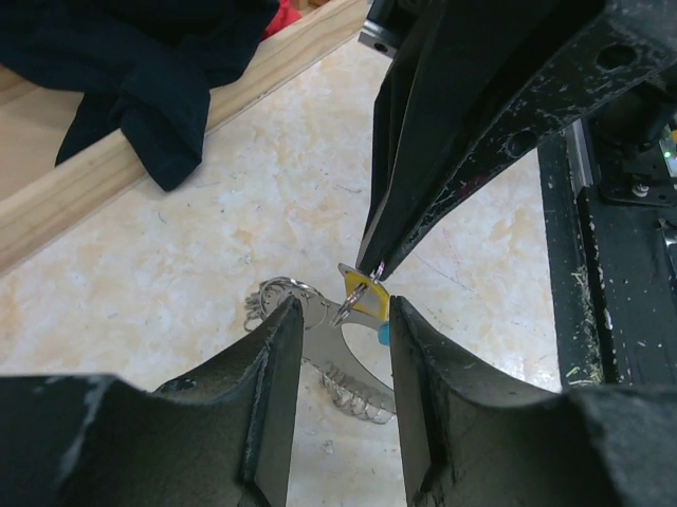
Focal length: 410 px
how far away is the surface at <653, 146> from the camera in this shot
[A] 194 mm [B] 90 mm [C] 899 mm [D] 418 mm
D
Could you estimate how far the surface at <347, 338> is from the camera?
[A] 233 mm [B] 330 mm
B
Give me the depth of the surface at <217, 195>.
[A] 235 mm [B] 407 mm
B
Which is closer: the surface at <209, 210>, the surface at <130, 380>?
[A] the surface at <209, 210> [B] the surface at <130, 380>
B
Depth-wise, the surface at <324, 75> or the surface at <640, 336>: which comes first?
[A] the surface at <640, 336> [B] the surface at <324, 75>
A
